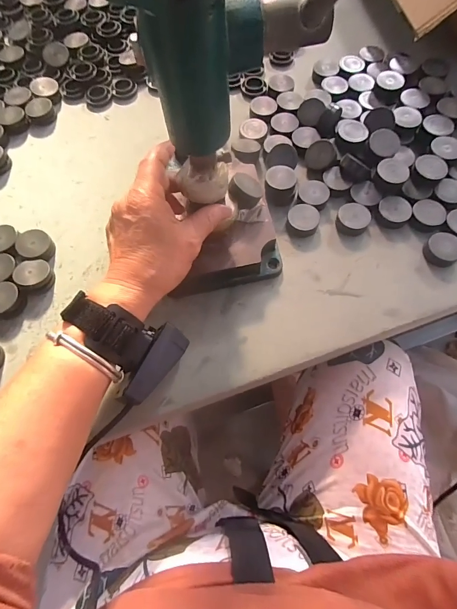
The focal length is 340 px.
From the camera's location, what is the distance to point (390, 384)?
327 millimetres

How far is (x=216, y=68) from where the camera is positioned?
0.643ft

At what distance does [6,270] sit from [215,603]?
328 mm

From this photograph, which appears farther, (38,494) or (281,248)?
(281,248)

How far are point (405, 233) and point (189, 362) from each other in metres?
0.260

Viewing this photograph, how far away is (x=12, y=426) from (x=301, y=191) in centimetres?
33.2

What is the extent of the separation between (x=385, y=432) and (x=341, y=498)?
75mm

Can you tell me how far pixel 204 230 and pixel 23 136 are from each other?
0.991ft

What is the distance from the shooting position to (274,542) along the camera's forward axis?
283mm

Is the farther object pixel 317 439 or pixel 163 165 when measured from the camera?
pixel 317 439

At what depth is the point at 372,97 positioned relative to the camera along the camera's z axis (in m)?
0.412

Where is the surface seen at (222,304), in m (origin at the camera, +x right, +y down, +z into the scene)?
(-0.006, 0.000, 0.327)

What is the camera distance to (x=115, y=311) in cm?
23.5

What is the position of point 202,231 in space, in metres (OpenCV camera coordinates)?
(-0.021, -0.061, 0.280)

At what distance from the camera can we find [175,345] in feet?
0.938

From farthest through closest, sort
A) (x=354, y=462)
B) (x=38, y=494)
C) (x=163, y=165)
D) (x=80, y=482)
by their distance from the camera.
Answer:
1. (x=80, y=482)
2. (x=354, y=462)
3. (x=163, y=165)
4. (x=38, y=494)

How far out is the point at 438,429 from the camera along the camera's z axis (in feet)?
2.036

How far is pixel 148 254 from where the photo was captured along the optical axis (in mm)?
247

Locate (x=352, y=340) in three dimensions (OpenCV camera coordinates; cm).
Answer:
(11.4, 3.3, 30.9)

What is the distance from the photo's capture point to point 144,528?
337 mm

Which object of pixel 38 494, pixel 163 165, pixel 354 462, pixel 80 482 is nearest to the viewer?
pixel 38 494

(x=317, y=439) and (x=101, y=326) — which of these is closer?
(x=101, y=326)

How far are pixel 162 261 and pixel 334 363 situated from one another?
0.704ft
